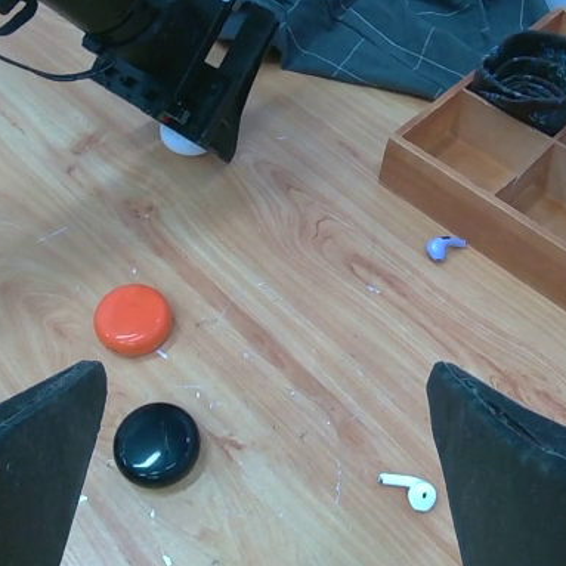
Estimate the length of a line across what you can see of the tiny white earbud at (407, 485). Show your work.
Actual span ~ 2.8 cm
Endpoints: (393, 473), (433, 506)
Apparent span = sqrt((433 - 393)**2 + (506 - 473)**2) = 52 px
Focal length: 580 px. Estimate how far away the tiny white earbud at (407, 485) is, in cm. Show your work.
Distance = focal length * actual span / apparent span = 580 * 2.8 / 52 = 31.2 cm
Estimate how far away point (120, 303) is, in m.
0.371
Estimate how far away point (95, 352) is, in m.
0.372
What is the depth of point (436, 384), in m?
0.143
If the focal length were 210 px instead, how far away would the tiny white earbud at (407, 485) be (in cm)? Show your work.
Distance = focal length * actual span / apparent span = 210 * 2.8 / 52 = 11.3 cm
